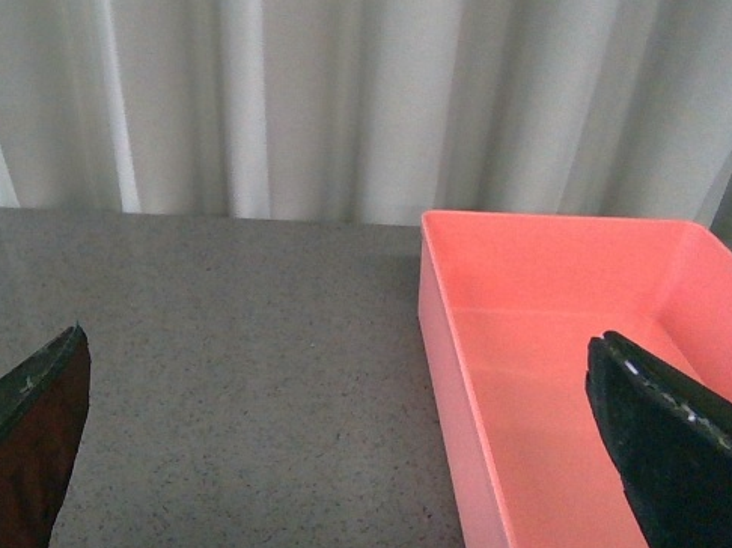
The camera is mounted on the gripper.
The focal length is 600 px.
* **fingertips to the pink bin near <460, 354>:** 29.4 centimetres
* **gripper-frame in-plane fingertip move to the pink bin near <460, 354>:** right: 10.2 centimetres, down: 19.0 centimetres
